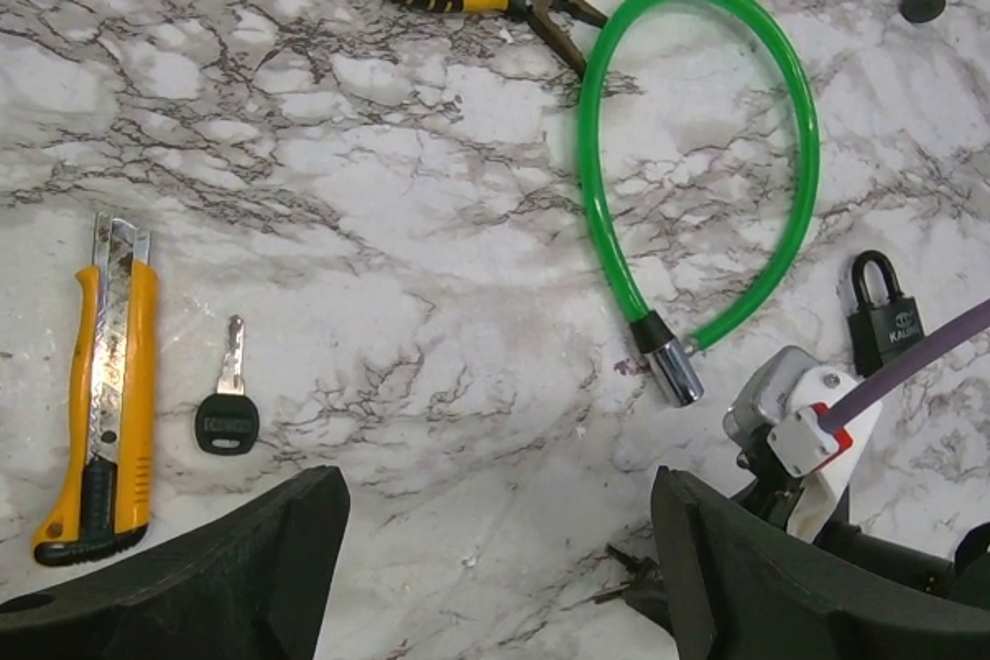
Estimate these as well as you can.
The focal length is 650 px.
Q: When painting this scene from back to front, would the padlock be painted before the key at pixel <227, 415>?
A: yes
Q: To slide the padlock toward the centre of the photo, which side of it should I push, left or right?
A: right
Q: To guide a person at the camera from the key at pixel <227, 415> to the padlock, do I say go left or right?
A: right
